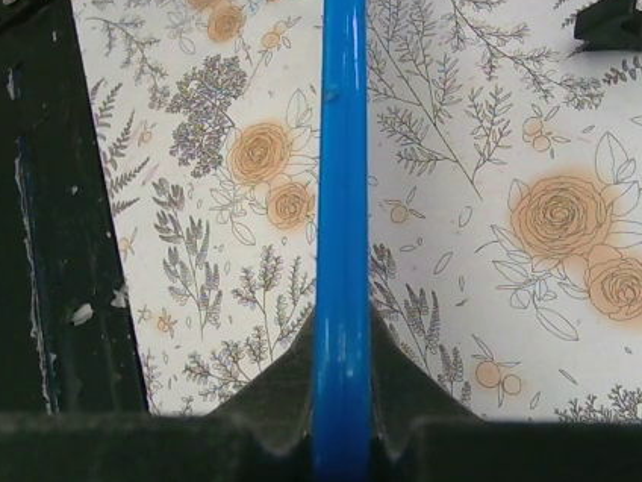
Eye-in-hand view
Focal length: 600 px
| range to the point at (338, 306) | 9 centimeters |
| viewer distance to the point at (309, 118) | 34 centimeters |
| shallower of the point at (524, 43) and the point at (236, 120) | the point at (524, 43) |
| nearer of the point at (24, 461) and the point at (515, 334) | the point at (24, 461) |
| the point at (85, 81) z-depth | 44 centimeters |
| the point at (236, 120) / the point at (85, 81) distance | 15 centimeters |
